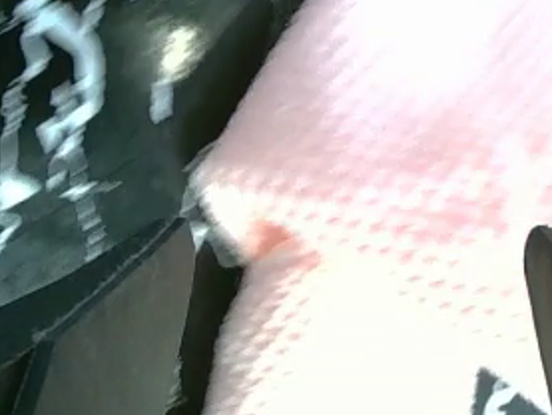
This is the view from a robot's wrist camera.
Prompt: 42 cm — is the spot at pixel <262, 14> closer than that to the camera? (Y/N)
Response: Y.

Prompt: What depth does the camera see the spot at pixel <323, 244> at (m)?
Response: 0.193

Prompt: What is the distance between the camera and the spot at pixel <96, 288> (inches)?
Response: 4.3

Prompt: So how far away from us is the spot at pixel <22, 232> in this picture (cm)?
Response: 18.4

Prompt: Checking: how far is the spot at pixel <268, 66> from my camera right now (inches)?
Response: 7.8

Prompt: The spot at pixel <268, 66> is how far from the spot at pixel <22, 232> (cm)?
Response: 7.0

